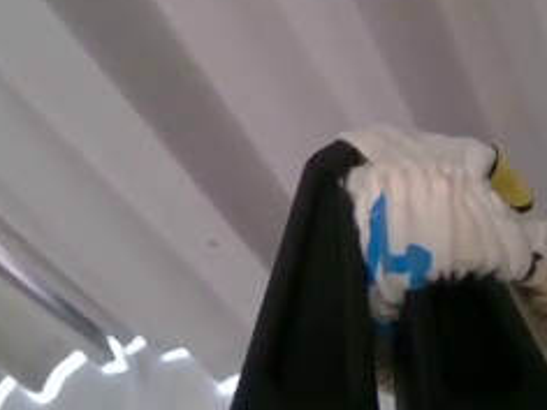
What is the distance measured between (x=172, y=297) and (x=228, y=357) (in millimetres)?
162

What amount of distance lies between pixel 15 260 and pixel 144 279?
0.24 metres

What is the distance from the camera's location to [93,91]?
1152 millimetres

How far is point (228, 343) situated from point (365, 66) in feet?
2.29

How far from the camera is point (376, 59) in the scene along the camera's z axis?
3.432 ft

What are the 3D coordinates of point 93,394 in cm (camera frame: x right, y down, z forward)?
(-37.4, 39.8, 159.6)

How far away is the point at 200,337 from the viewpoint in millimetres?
1570

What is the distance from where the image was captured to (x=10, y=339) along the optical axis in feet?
5.20

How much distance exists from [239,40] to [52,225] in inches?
20.75

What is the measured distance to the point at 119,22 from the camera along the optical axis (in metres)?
1.05

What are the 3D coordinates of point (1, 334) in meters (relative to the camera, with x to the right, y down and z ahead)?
(-0.559, 0.267, 1.572)

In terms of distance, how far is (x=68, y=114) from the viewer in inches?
46.76

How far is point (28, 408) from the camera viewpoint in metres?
1.66

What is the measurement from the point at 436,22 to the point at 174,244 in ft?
2.12

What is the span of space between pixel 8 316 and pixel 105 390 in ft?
0.83

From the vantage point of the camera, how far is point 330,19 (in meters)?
1.01

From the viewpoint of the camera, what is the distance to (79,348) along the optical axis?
1602mm

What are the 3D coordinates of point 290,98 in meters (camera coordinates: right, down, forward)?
(0.027, -0.159, 1.121)
